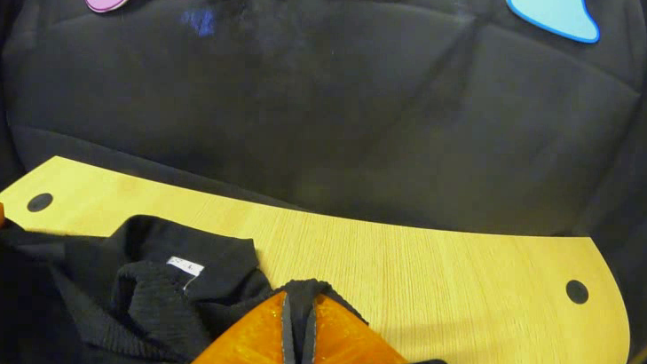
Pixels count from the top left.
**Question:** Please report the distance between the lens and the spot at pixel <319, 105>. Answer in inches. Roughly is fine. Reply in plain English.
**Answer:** The camera sees the spot at pixel <319, 105> at a depth of 15in.

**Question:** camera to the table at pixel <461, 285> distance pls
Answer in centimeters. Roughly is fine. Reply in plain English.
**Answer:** In this image, the depth of the table at pixel <461, 285> is roughly 29cm.

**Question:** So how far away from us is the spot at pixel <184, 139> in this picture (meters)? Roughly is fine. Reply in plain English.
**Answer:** The spot at pixel <184, 139> lies at roughly 0.46m from the camera.

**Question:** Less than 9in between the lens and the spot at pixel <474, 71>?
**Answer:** no

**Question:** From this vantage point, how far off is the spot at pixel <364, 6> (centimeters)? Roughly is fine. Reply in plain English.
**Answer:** The estimated depth of the spot at pixel <364, 6> from the camera is 31cm.

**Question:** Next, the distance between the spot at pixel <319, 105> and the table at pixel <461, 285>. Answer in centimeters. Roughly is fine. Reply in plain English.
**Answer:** From the spot at pixel <319, 105> to the table at pixel <461, 285> it is 32cm.

